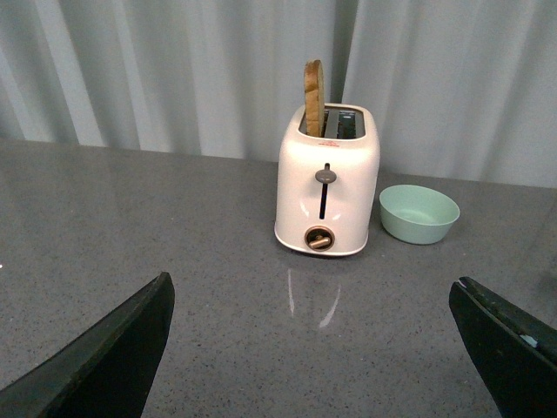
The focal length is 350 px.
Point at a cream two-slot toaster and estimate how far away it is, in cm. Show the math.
Pixel: (327, 171)
Edge pixels: (279, 173), (375, 184)
Apparent size = √((375 - 279)² + (184 - 173)²) = 97 px
Real size ≈ 11.9 cm
Distance from the camera = focal length · real size / apparent size = 350 · 11.9 / 97 = 42.9 cm
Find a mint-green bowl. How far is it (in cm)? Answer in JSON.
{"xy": [419, 215], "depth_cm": 58.2}
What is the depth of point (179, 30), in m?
0.659
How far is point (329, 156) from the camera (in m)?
0.403
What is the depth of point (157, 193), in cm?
64.1
